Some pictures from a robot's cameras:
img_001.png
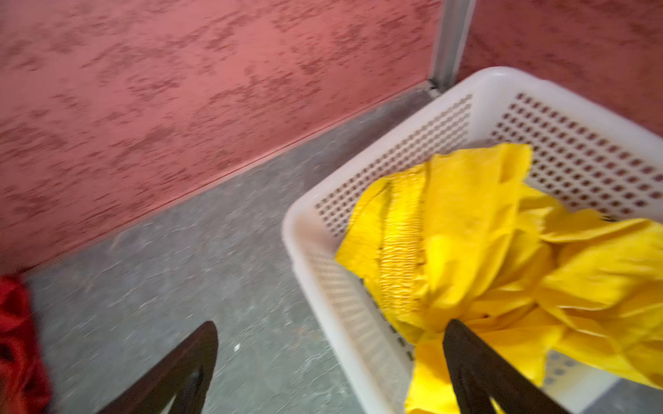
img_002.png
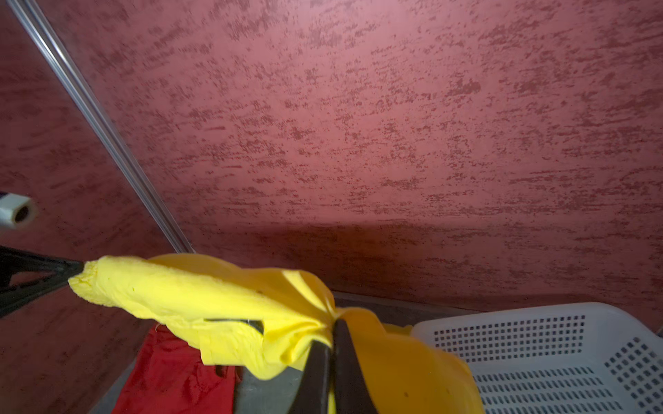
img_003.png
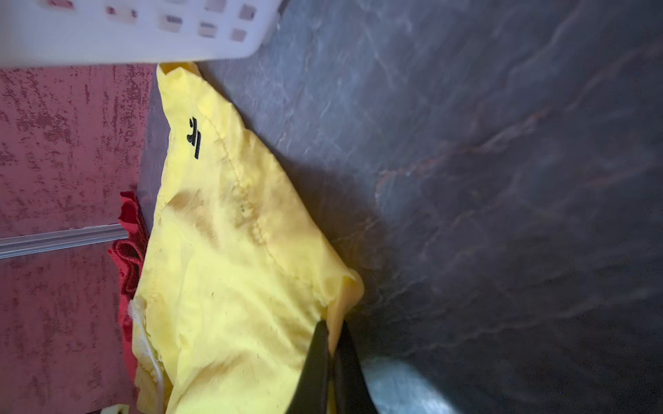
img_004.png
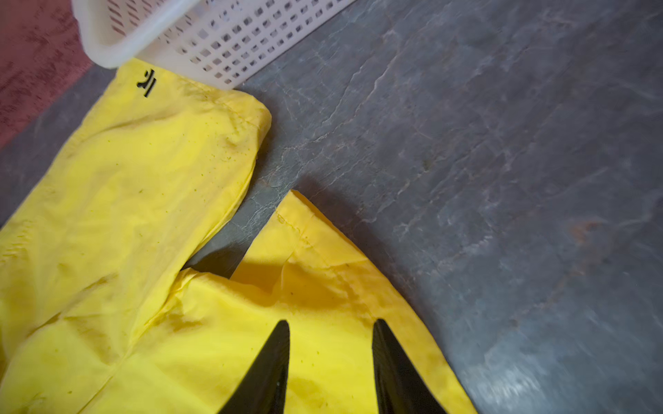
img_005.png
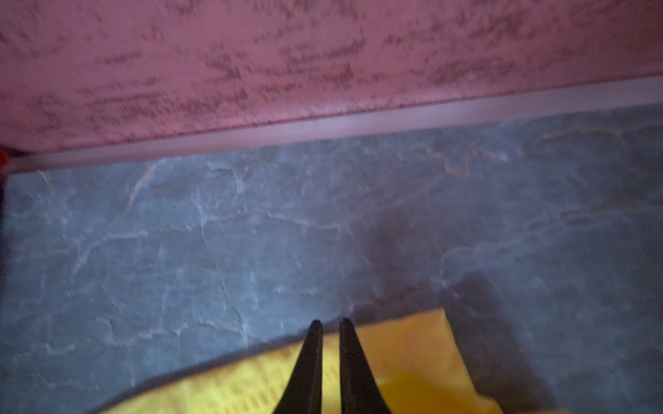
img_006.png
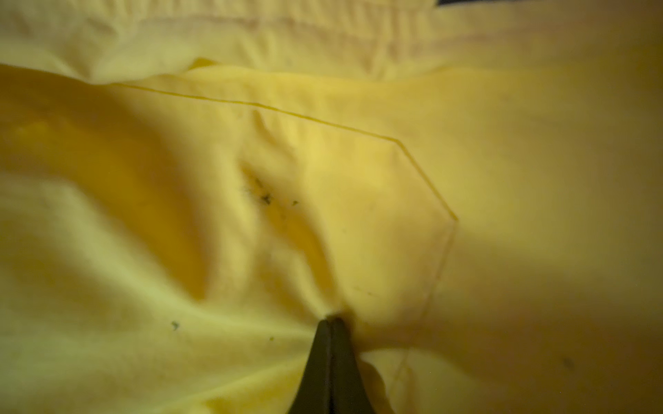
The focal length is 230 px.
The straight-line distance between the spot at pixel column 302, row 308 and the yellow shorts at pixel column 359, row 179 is 5.6 cm.
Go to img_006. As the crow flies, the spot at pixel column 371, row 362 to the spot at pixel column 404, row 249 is 4.4 cm.
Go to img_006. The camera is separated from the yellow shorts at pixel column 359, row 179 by 8.8 cm.
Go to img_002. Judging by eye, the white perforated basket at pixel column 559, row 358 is 42.5 cm from the camera.
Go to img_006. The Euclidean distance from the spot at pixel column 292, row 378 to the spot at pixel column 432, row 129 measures 10.9 cm.
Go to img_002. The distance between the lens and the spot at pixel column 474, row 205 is 41.6 cm.
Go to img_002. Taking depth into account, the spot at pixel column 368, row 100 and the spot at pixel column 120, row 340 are 88.6 cm apart.
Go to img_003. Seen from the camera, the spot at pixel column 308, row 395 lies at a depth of 6.2 cm.
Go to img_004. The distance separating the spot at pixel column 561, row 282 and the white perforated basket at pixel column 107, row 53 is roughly 32.5 cm.
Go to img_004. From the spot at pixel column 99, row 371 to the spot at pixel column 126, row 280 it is 8.5 cm.
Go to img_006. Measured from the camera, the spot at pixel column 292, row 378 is 10.0 cm away.
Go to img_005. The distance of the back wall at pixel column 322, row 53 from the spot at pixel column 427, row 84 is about 7.5 cm.
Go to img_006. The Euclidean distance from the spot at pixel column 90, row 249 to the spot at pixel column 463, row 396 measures 14.2 cm.
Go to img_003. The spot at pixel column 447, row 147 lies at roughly 6.8 cm from the camera.
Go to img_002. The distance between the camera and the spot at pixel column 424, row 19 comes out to 30.4 cm.
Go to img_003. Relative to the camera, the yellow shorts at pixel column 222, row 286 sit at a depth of 16.8 cm.
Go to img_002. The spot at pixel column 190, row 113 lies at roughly 51.7 cm from the camera.
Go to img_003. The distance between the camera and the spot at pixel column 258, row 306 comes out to 13.2 cm.
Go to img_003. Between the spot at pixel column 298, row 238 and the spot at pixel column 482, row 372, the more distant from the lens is the spot at pixel column 298, row 238.
